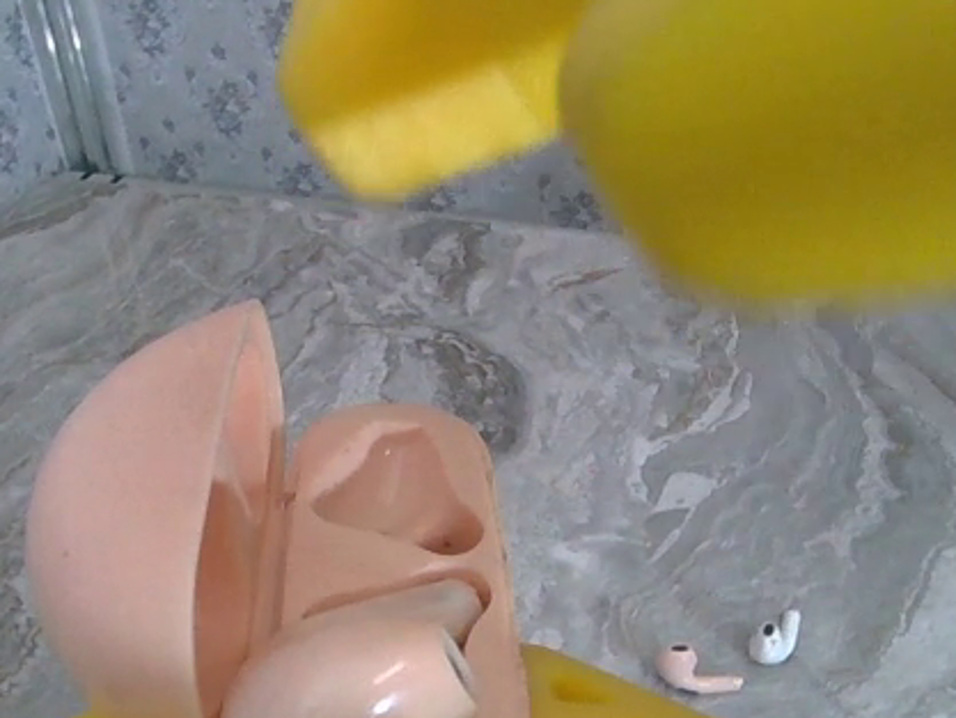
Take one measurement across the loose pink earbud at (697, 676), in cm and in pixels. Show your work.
Actual size ≈ 2.7 cm
Edge pixels: (658, 653), (721, 691)
Apparent size = √((721 - 658)² + (691 - 653)²) = 74 px
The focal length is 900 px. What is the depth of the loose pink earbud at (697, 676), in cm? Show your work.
Depth = focal length × actual size / apparent size = 900 × 2.7 / 74 = 32.8 cm
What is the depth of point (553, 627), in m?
0.372
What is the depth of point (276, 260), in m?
0.599
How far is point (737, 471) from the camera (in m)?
0.436
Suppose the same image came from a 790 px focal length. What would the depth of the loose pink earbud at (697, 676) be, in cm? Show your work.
Depth = focal length × actual size / apparent size = 790 × 2.7 / 74 = 28.8 cm
